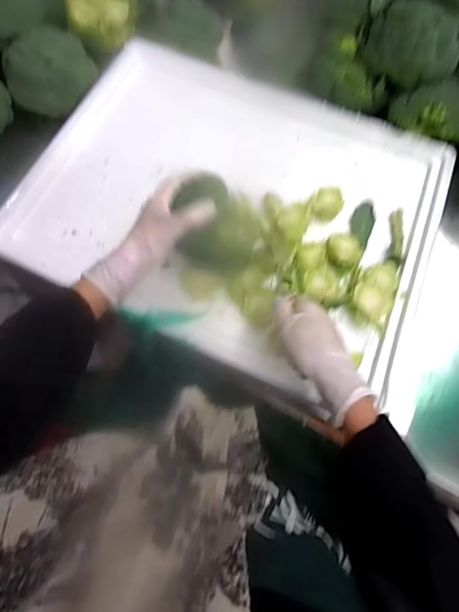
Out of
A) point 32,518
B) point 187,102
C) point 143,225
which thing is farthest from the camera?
point 187,102

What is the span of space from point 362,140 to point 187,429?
1.687 feet

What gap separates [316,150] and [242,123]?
13.3 cm

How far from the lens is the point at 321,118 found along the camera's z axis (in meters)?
0.640

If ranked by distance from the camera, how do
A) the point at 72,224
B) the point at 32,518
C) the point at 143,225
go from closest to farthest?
1. the point at 32,518
2. the point at 143,225
3. the point at 72,224

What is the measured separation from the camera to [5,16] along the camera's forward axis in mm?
580

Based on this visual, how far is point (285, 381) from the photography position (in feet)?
1.738

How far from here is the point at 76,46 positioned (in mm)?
602

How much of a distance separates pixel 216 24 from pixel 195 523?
70.5 centimetres

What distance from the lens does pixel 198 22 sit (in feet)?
2.038

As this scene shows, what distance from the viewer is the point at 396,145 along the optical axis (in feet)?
2.007

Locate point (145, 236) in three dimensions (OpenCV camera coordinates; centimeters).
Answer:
(-9.6, -8.6, 46.7)

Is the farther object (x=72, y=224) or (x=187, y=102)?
(x=187, y=102)

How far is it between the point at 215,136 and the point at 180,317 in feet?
1.029

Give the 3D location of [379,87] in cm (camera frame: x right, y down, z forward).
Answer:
(22.8, -33.9, 57.9)

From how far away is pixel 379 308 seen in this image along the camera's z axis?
542mm

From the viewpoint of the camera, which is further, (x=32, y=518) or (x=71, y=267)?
(x=71, y=267)

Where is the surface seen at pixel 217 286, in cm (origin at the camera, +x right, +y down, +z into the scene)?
(-1.6, -3.4, 54.3)

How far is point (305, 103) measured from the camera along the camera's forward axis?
64.4 centimetres

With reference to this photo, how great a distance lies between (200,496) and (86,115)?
21.90 inches

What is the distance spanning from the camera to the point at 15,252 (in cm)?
54.7

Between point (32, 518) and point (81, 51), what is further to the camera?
point (81, 51)

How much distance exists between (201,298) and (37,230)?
249 millimetres
